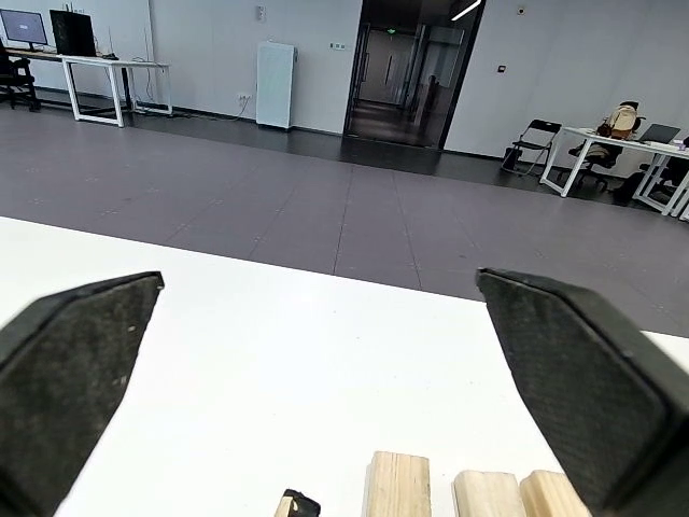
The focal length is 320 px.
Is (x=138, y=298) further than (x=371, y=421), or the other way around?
(x=371, y=421)

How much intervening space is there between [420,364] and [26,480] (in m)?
0.32

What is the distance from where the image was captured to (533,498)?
0.21m

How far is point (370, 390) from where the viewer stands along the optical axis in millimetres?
295

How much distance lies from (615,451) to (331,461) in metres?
0.22

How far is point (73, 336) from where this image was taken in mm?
64

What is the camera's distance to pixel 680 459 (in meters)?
0.04

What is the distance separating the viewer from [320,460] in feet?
0.77

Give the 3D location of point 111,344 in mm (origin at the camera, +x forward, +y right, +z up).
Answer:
(75, -52, -17)

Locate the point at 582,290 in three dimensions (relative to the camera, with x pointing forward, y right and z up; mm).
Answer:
(66, 50, -4)

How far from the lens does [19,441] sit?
5.1 cm

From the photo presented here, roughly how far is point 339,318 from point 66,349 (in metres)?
0.32

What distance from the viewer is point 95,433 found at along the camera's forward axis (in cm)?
7.0

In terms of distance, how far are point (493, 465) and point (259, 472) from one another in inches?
6.87

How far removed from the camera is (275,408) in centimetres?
26.6

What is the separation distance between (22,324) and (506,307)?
10.2 cm

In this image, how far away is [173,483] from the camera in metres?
0.21

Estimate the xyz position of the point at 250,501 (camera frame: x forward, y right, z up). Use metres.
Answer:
(0.206, -0.056, -0.146)

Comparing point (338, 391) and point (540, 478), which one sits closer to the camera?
point (540, 478)

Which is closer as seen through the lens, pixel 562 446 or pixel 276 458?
pixel 562 446

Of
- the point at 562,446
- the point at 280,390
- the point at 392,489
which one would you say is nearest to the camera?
the point at 562,446

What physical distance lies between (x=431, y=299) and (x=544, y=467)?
219 millimetres

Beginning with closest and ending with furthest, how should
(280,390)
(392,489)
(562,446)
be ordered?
(562,446)
(392,489)
(280,390)
